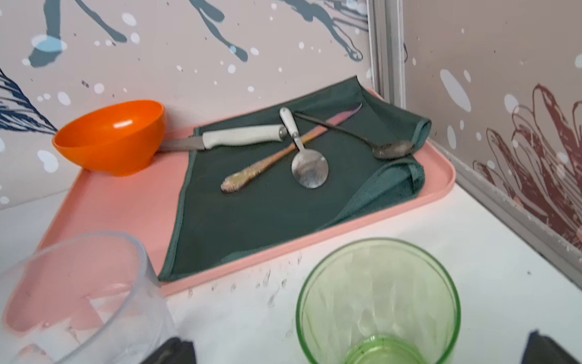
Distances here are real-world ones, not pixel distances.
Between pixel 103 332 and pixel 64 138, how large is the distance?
0.34m

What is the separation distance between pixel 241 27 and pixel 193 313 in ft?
1.16

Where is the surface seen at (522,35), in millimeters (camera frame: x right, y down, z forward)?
(209, -124, 272)

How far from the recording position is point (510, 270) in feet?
0.77

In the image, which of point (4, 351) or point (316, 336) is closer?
point (316, 336)

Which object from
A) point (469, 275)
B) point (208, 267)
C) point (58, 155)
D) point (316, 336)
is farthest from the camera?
point (58, 155)

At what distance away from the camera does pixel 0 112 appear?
46.8 centimetres

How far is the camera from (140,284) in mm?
182

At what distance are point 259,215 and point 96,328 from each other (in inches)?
5.59

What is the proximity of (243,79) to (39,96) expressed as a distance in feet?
0.77

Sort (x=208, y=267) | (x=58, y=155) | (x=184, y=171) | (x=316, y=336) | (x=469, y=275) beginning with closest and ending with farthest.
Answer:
(x=316, y=336) < (x=469, y=275) < (x=208, y=267) < (x=184, y=171) < (x=58, y=155)

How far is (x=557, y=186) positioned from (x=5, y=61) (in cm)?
60.1

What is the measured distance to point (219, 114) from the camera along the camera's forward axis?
523mm

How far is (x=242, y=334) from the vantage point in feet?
0.83

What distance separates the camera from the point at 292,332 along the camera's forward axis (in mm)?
245

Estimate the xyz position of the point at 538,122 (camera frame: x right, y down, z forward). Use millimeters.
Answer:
(233, -51, 286)

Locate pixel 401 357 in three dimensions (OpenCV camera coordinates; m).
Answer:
(0.068, 0.098, 0.206)

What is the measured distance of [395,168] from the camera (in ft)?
1.04

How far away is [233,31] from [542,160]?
40.9 cm

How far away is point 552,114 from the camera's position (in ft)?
0.88

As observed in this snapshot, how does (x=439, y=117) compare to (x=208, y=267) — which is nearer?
(x=208, y=267)

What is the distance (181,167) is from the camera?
0.44 metres

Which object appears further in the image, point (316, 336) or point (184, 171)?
point (184, 171)
